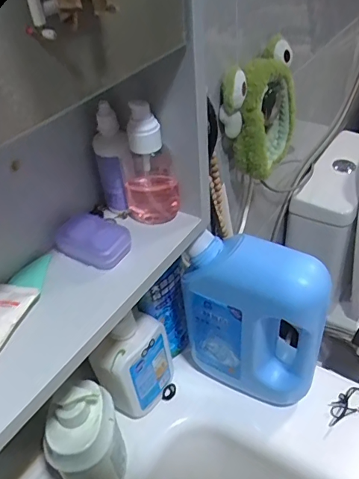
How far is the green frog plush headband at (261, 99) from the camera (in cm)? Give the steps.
Opposite edges: (268, 42), (268, 176)
Physical size ≈ 20.6 cm
Apparent size = 176 - 42 = 134 px
Focal length ≈ 460 px
Distance from the camera = focal length × physical size / apparent size = 460 × 20.6 / 134 = 70.7 cm
